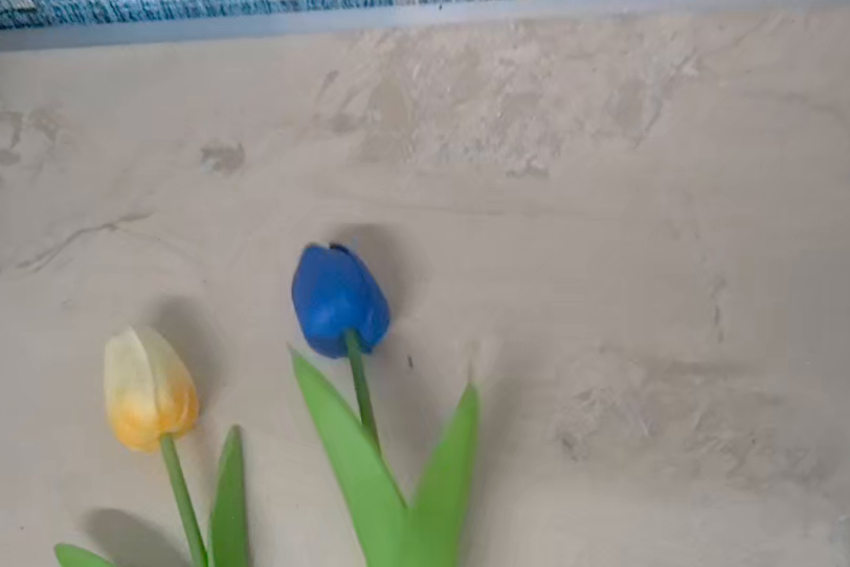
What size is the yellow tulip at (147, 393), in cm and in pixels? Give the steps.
Actual span ≈ 4.0 cm
Opposite edges: (118, 334), (167, 434)
Apparent span = √((167 - 118)² + (434 - 334)²) = 111 px
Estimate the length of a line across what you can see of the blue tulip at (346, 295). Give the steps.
Actual span ≈ 3.1 cm
Opposite edges: (296, 311), (378, 286)
Apparent span = √((378 - 296)² + (311 - 286)²) = 86 px
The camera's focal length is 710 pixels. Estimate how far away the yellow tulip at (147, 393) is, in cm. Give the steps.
Depth = focal length · actual span / apparent span = 710 · 4.0 / 111 = 25.6 cm
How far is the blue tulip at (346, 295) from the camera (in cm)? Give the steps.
Depth = focal length · actual span / apparent span = 710 · 3.1 / 86 = 25.6 cm
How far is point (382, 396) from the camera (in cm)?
26.9
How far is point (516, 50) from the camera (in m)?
0.32
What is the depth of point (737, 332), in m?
0.25
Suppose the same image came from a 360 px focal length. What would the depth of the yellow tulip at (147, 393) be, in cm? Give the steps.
Depth = focal length · actual span / apparent span = 360 · 4.0 / 111 = 13.0 cm
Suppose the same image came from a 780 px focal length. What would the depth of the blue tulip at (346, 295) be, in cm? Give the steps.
Depth = focal length · actual span / apparent span = 780 · 3.1 / 86 = 28.1 cm
